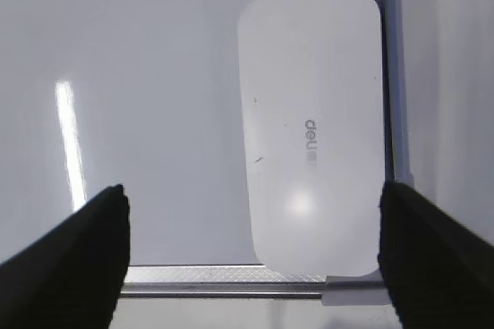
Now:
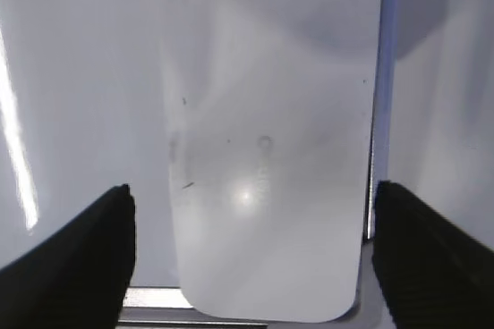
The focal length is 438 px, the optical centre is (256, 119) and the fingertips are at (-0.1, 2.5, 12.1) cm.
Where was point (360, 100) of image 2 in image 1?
[372, 91]
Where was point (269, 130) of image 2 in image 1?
[311, 115]
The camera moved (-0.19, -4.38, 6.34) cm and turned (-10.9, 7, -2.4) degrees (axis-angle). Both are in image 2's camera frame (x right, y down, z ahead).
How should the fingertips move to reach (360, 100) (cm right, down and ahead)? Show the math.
Same point in image 1: (372, 91)
Lens distortion: small
Without the rotation = (372, 91) rotated by (10.9, -7, 2.4) degrees = (321, 11)
Parallax in y = 11 - 100 = -89 px
Pixels from centre = 11 - 119 = -108 px
Depth = (focal length * move down - pixels from centre * move ahead) / parallax = (438 * (-4.38) - (-108) * 6.34) / (-89) = (-1918.44 - (-684.72)) / (-89) = -1233.72 / (-89) = 13.9 cm
Right of the camera = (x - centre x) * depth / focal length = (360 - 256) * 13.9 / 438 = 3.3 cm
Down from the camera = (y - centre y) * depth / focal length = (100 - 119) * 13.9 / 438 = -0.6 cm
Offset = (right, down, depth) - fingertips = (3.3, -0.6, 13.9) - (-0.1, 2.5, 12.1) = (3.4, -3.1, 1.8) cm
Between the fingers? no
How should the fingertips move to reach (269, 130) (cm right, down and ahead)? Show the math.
Same point in image 1: (311, 115)
Lens distortion: small
Without the rotation = (311, 115) rotated by (10.9, -7, 2.4) degrees = (259, 32)
Parallax in y = 32 - 130 = -98 px
Pixels from centre = 32 - 119 = -87 px
Depth = (focal length * move down - pixels from centre * move ahead) / parallax = (438 * (-4.38) - (-87) * 6.34) / (-98) = (-1918.44 - (-551.58)) / (-98) = -1366.86 / (-98) = 13.9 cm
Right of the camera = (x - centre x) * depth / focal length = (269 - 256) * 13.9 / 438 = 0.4 cm
Down from the camera = (y - centre y) * depth / focal length = (130 - 119) * 13.9 / 438 = 0.3 cm
Offset = (right, down, depth) - fingertips = (0.4, 0.3, 13.9) - (-0.1, 2.5, 12.1) = (0.5, -2.2, 1.8) cm
Between the fingers? no
